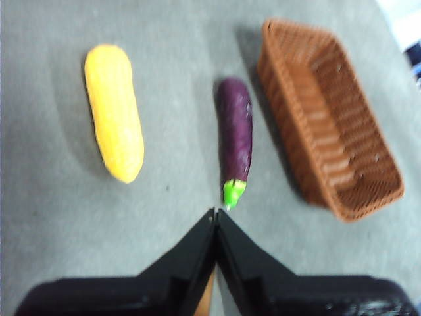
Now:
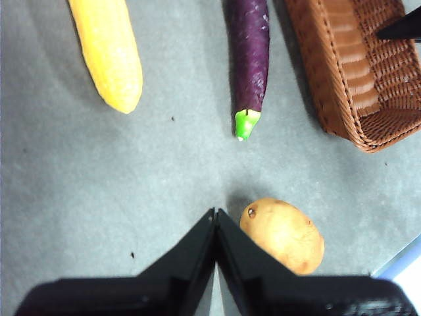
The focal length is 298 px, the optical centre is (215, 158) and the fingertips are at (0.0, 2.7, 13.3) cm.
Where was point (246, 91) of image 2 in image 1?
[233, 166]
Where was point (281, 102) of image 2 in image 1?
[265, 176]
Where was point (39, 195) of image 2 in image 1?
[42, 254]
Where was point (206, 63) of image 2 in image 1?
[199, 142]
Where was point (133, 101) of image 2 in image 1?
[134, 172]
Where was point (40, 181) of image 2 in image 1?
[45, 241]
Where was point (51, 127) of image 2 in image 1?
[61, 193]
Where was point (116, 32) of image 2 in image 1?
[125, 117]
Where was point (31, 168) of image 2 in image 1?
[38, 229]
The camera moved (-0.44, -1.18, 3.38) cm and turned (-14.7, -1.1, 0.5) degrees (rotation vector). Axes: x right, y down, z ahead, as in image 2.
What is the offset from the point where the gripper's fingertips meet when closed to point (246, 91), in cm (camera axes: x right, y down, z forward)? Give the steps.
Match in image 1: (233, 166)
Lens distortion: small
With the camera's turn undone = (233, 166) rotated by (14.7, 1.1, -0.5) degrees = (239, 88)
Disparity in x = 239 - 246 = -7 px, too small to triangulate
Depth by eye ≈ 29.6 cm
Right of the camera = (x - centre x) · depth / focal length = (246 - 215) · 29.6 / 298 = 3.1 cm
Down from the camera = (y - centre y) · depth / focal length = (91 - 158) · 29.6 / 298 = -6.7 cm
From the fingertips = (right, down, depth) - fingertips = (3.1, -6.7, 29.6) - (0.0, 2.7, 13.3) = (3.1, -9.4, 16.3) cm
If I closed now, would that point be between the fingertips? no
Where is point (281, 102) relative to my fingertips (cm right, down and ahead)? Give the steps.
Match in image 1: (265, 176)
Lens distortion: small
With the camera's turn undone = (265, 176) rotated by (14.7, 1.1, -0.5) degrees = (272, 98)
Disparity in x = 272 - 281 = -9 px, too small to triangulate
Depth by eye ≈ 35.1 cm
Right of the camera = (x - centre x) · depth / focal length = (281 - 215) · 35.1 / 298 = 7.8 cm
Down from the camera = (y - centre y) · depth / focal length = (102 - 158) · 35.1 / 298 = -6.6 cm
From the fingertips = (right, down, depth) - fingertips = (7.8, -6.6, 35.1) - (0.0, 2.7, 13.3) = (7.8, -9.3, 21.8) cm
If I closed now, would that point be between the fingertips? no
